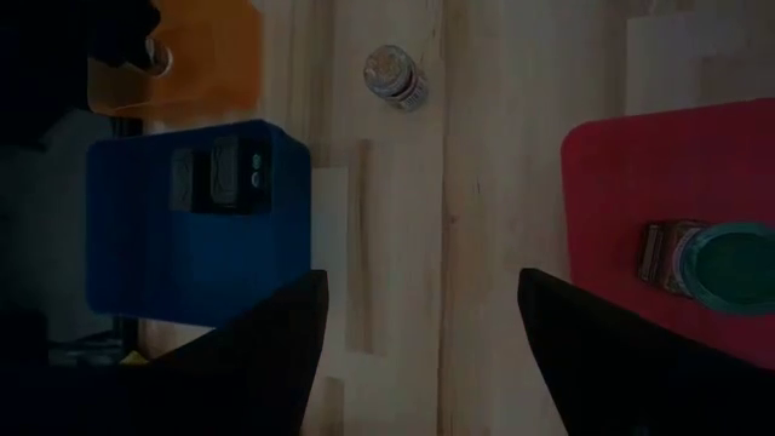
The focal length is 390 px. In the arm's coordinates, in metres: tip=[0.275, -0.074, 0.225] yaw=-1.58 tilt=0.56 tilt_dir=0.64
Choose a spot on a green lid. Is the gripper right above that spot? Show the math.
Green lid: pixel (728, 259)
Where the gripper would land: (502, 266)
Error right in the picture ≈ 0.116 m
Error up in the picture ≈ 0.007 m
Picture right, in the arm's axes = (cos(yaw), sin(yaw)) = (cos(-1.58), sin(-1.58)) = (-0.009, -1.000)
Picture up, in the arm's axes = (-sin(yaw), cos(yaw)) = (1.000, -0.009)
Move = error right * picture right + error up * picture up = 0.116 * (-0.009, -1.000) + 0.007 * (1.000, -0.009) = (0.006, -0.116) m
New position = tip + move = (0.275, -0.074) + (0.006, -0.116) = (0.281, -0.190) m
Length of the move = sqrt(0.006^2 + (-0.116)^2) = 0.116 m
Lined up (within 0.02 m)? 0.116 >= 0.02, so no
